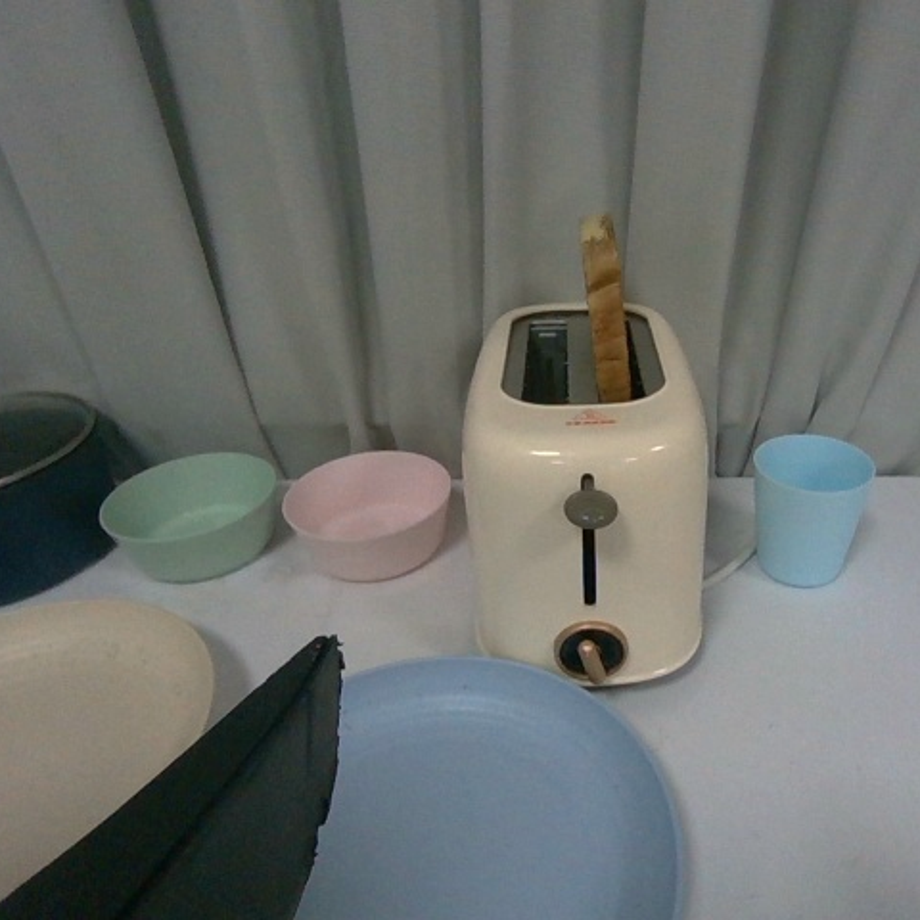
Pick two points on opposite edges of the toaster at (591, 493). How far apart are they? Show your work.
Physical span ~ 12.2 cm
Endpoints: (466, 493), (706, 493)
Span in pixels = 706 - 466 = 240 px
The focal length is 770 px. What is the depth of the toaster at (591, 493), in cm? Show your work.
Depth = focal length * physical span / span in pixels = 770 * 12.2 / 240 = 39.1 cm
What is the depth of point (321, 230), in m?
0.501
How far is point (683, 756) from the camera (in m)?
0.401
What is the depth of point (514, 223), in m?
0.502
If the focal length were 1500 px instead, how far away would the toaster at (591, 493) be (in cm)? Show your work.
Depth = focal length * physical span / span in pixels = 1500 * 12.2 / 240 = 76.2 cm
